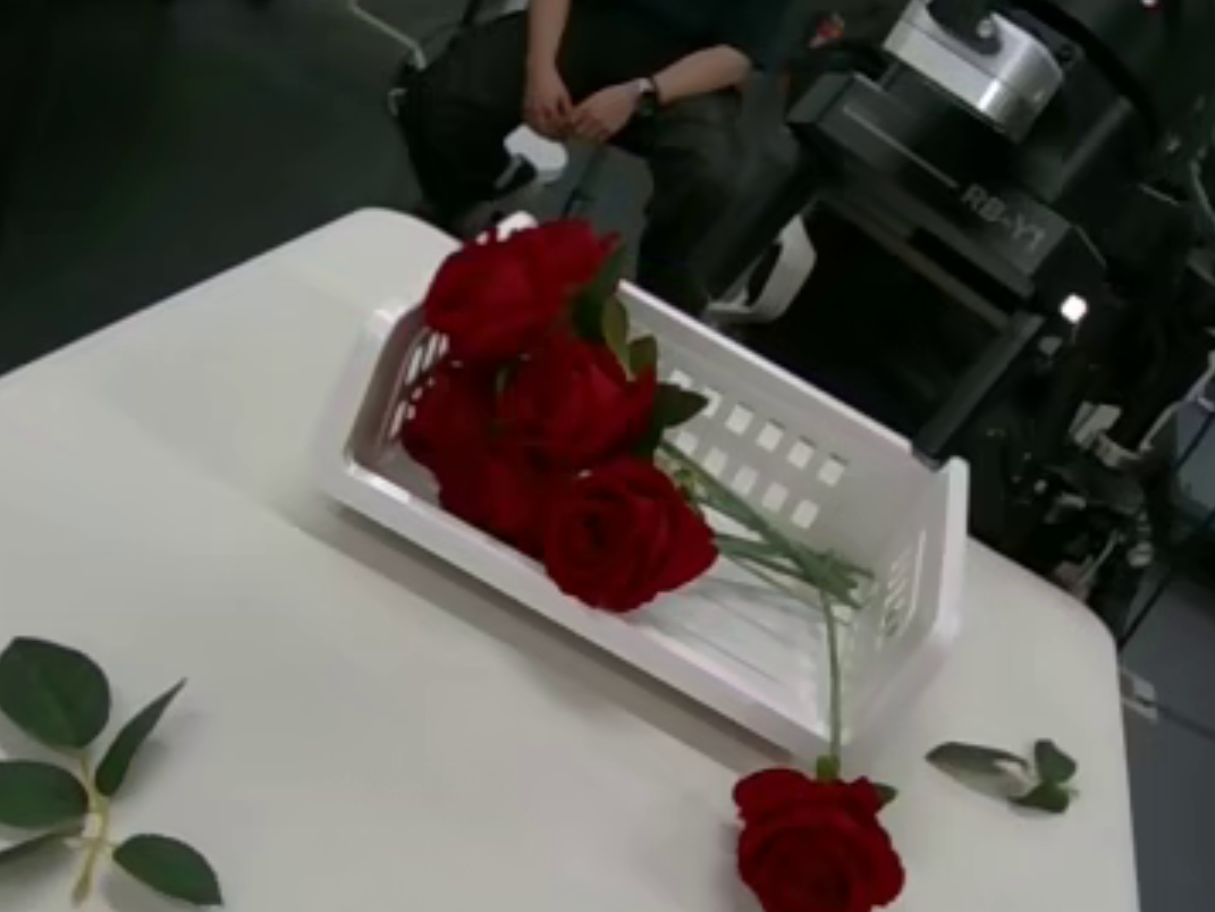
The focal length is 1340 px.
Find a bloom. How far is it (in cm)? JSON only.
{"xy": [808, 855], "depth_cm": 64.1}
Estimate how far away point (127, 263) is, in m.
2.31
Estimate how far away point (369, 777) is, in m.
0.62
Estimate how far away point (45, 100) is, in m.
2.65
